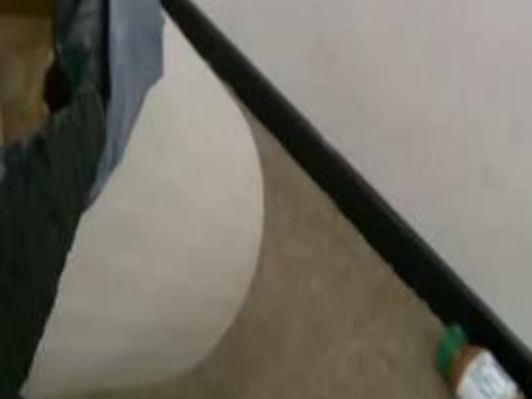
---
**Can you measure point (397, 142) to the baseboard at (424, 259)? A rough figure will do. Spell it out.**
Eleven centimetres

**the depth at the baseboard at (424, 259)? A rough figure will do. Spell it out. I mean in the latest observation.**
Seventy-six centimetres

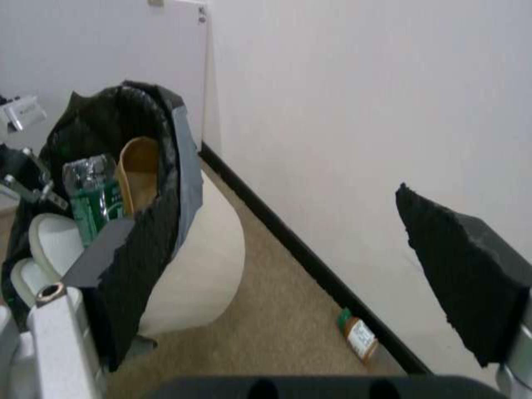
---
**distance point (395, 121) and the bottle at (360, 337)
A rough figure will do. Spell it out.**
Thirty-six centimetres

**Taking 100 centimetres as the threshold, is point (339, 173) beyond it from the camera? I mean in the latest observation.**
Nope

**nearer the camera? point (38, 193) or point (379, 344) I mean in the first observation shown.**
Point (38, 193)

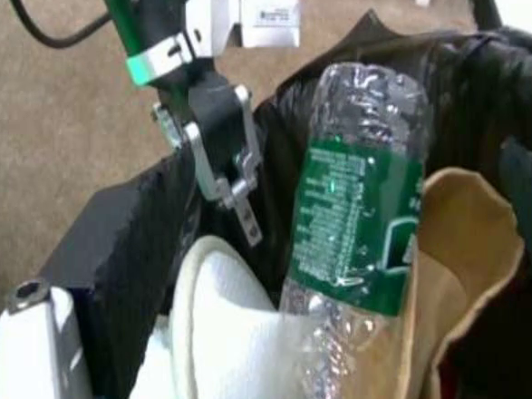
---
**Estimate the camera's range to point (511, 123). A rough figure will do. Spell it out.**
Nineteen centimetres

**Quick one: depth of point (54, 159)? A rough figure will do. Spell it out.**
Fifty-seven centimetres

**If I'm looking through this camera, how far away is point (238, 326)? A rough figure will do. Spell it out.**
Twenty-one centimetres

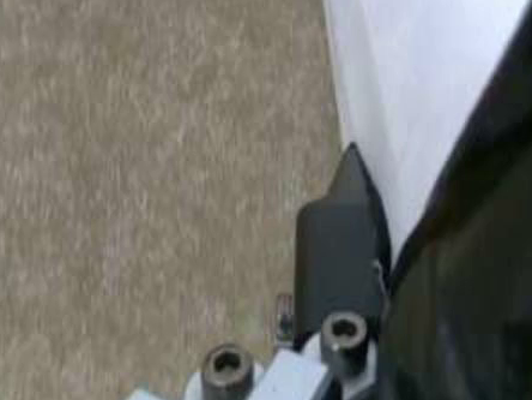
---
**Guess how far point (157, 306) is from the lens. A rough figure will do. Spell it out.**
Thirty-two centimetres

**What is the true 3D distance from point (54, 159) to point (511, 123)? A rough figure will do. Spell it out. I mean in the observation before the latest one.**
Fifty-three centimetres

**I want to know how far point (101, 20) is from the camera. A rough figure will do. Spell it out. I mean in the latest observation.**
Thirty-three centimetres

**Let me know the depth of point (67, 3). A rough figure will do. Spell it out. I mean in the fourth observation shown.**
Thirty-two centimetres

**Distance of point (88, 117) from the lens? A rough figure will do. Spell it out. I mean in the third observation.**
Sixty centimetres

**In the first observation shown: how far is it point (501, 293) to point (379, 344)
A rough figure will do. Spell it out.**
Fourteen centimetres

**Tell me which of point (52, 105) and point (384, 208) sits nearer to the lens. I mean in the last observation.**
Point (384, 208)

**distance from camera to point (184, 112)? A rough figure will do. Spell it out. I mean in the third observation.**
Twenty-five centimetres

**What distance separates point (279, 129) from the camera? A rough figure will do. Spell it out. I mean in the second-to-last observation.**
Twenty-eight centimetres

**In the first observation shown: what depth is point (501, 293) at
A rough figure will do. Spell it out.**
Seventy centimetres

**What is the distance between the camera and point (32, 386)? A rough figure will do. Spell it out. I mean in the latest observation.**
Thirty centimetres

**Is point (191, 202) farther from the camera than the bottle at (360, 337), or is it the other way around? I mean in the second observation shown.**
The bottle at (360, 337)

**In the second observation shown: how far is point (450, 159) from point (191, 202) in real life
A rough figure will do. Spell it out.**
Forty-four centimetres

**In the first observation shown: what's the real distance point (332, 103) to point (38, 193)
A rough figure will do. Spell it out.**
Seventy-four centimetres

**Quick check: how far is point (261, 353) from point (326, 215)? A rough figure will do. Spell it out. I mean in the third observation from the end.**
Thirty centimetres

